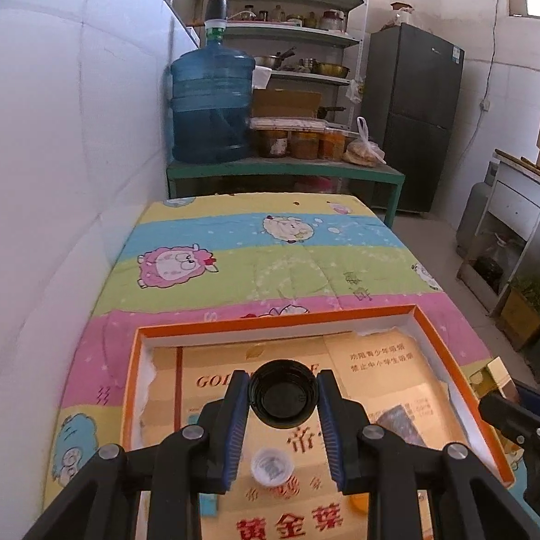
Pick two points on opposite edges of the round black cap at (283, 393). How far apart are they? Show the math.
Physical size ≈ 3.1 cm
Endpoints: (283, 359), (283, 429)
Size in pixels = 429 - 359 = 70 px
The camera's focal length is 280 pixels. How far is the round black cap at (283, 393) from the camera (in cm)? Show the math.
Distance = focal length × physical size / size in pixels = 280 × 3.1 / 70 = 12.4 cm
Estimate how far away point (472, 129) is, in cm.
143.9
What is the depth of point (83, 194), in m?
0.281
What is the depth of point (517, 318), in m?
0.965
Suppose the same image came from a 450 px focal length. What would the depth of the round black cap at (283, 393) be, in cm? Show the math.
Distance = focal length × physical size / size in pixels = 450 × 3.1 / 70 = 19.9 cm
